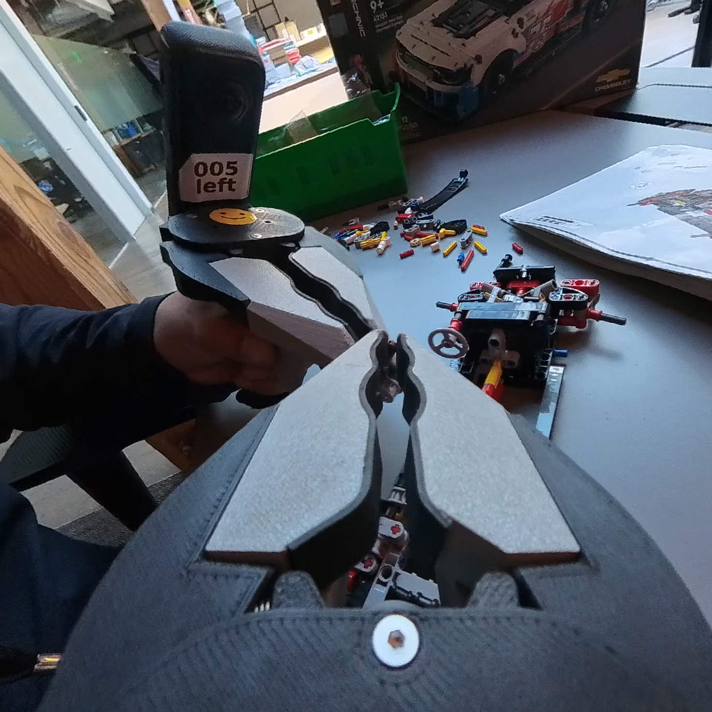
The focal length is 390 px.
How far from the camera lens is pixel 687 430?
0.577 ft

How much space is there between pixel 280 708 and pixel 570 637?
36 mm

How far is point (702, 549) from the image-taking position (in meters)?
0.140

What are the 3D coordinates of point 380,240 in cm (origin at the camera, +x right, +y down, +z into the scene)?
(3.4, -13.3, 45.7)

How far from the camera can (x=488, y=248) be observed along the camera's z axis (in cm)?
37.1

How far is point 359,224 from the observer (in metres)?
0.517

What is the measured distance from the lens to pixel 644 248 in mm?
255

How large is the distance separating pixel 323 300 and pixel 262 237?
0.167 feet

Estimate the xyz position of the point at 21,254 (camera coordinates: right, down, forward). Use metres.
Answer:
(-0.646, -0.196, 0.851)

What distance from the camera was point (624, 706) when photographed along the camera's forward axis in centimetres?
3.9

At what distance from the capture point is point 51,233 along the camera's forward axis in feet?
2.939

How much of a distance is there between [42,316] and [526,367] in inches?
15.03

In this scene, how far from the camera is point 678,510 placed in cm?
15.3

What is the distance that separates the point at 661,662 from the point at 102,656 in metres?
0.074

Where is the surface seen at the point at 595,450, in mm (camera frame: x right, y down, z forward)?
(126, 49, 187)

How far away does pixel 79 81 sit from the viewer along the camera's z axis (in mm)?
5142

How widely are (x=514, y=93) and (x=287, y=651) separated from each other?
2.592 ft
